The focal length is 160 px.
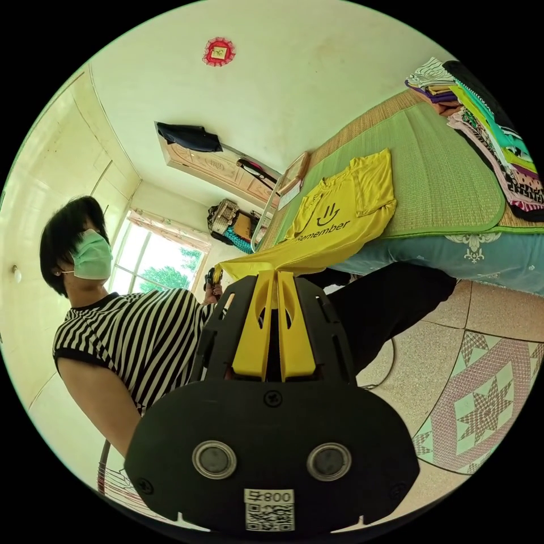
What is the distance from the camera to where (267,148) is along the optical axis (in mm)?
1392

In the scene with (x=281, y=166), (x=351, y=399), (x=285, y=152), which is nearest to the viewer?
(x=351, y=399)

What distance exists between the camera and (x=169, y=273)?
12.385ft

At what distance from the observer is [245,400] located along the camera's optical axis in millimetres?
44

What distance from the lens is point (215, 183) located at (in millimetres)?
2501

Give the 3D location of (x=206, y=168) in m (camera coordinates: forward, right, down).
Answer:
(2.258, -1.202, -1.886)

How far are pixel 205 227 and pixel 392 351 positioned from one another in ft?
14.564

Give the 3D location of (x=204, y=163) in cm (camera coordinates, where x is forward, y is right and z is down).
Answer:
(214.5, -119.3, -190.3)

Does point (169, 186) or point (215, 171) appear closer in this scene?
point (215, 171)

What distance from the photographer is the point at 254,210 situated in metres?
3.256

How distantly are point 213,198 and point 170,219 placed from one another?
136.1 centimetres

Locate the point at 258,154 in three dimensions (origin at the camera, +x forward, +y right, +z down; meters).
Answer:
(1.525, -0.192, -1.407)

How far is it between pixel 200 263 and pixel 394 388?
446.5 centimetres

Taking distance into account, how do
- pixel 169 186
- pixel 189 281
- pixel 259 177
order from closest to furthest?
pixel 259 177 < pixel 169 186 < pixel 189 281

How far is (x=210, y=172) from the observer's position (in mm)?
2372

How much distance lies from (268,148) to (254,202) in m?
1.646

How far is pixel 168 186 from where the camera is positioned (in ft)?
10.154

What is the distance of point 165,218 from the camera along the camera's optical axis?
11.057ft

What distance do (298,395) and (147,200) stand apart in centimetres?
495.7

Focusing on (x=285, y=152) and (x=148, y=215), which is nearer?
(x=285, y=152)

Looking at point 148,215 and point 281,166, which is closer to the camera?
point 281,166

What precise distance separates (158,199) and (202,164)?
2.070 m

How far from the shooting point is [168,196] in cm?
332.0
